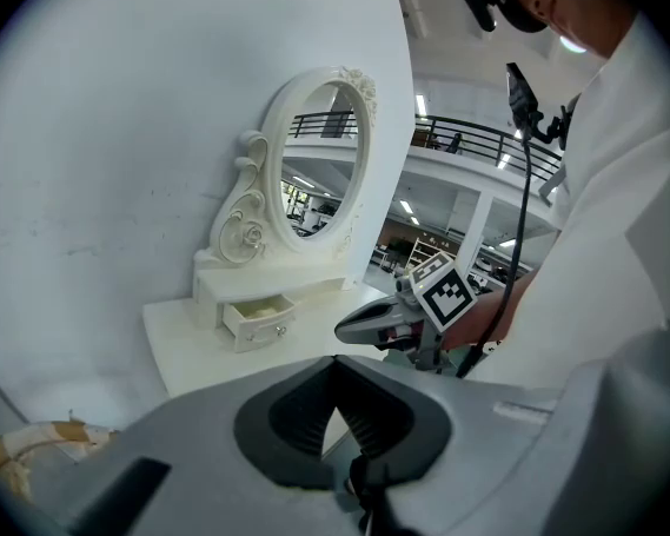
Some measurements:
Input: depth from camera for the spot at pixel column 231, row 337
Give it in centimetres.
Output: About 33.3 cm from the camera.
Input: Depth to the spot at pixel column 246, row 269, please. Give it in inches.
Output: I'd estimate 18.1 in.
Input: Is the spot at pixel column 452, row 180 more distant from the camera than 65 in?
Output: Yes
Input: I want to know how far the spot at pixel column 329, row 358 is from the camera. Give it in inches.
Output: Looks like 3.9 in.
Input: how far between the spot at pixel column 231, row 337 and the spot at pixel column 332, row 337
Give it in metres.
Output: Approximately 0.276 m.
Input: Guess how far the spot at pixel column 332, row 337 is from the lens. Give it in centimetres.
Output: Looks like 49.5 cm.
